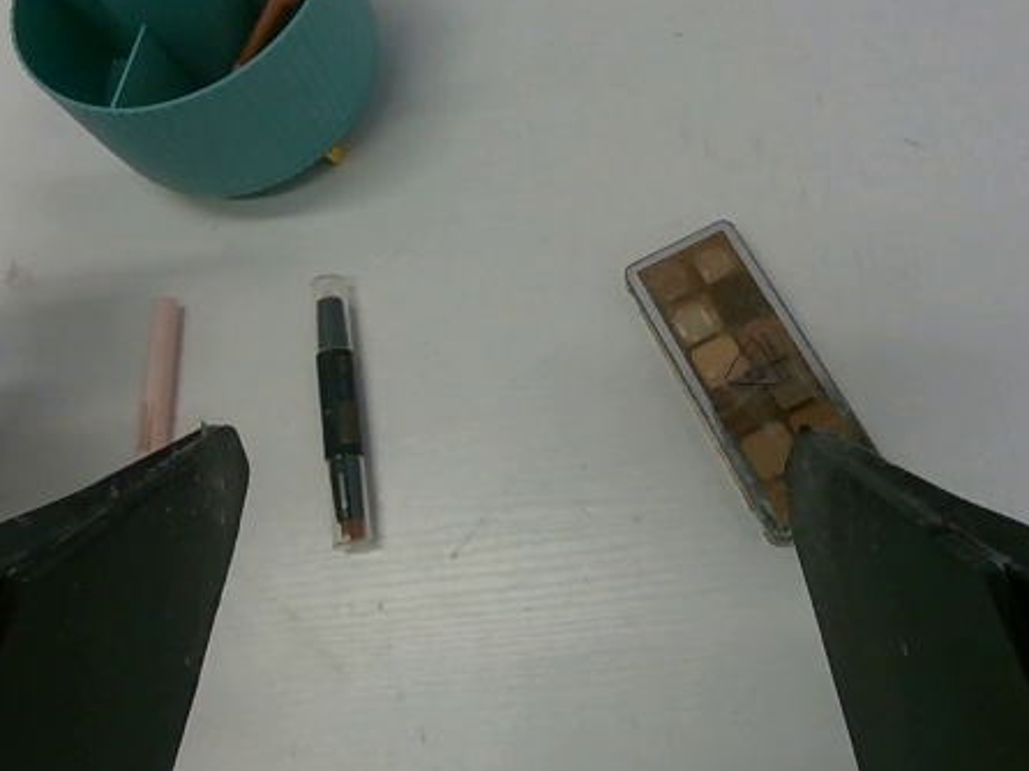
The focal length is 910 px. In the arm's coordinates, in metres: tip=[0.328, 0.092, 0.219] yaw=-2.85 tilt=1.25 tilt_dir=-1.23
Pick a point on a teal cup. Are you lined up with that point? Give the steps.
Teal cup: at (218, 116)
Spot straight below the gripper: (616, 588)
Error right in the image ≈ -0.148 m
Error up in the image ≈ 0.181 m
Image right, in the arm's axes = (cos(yaw), sin(yaw)) = (cos(-2.85), sin(-2.85)) = (-0.958, -0.287)
Image up, in the arm's axes = (-sin(yaw), cos(yaw)) = (0.287, -0.958)
Move = error right · image right + error up · image up = -0.148 · (-0.958, -0.287) + 0.181 · (0.287, -0.958) = (0.194, -0.131) m
Goal = tip + move = (0.328, 0.092) + (0.194, -0.131) = (0.522, -0.039) m
Length of the move = √(0.194² + (-0.131)²) = 0.234 m
Lined up (within 0.02 m)? 0.234 ≥ 0.02, so no
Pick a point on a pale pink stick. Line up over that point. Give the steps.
Pale pink stick: at (160, 370)
Spot straight below the gripper: (616, 588)
Error right in the image ≈ -0.205 m
Error up in the image ≈ 0.101 m
Image right, in the arm's axes = (cos(yaw), sin(yaw)) = (cos(-2.85), sin(-2.85)) = (-0.958, -0.287)
Image up, in the arm's axes = (-sin(yaw), cos(yaw)) = (0.287, -0.958)
Move = error right · image right + error up · image up = -0.205 · (-0.958, -0.287) + 0.101 · (0.287, -0.958) = (0.225, -0.038) m
Goal = tip + move = (0.328, 0.092) + (0.225, -0.038) = (0.553, 0.054) m
Length of the move = √(0.225² + (-0.038)²) = 0.228 m
Lined up before moving (within 0.02 m)? 0.228 ≥ 0.02, so no
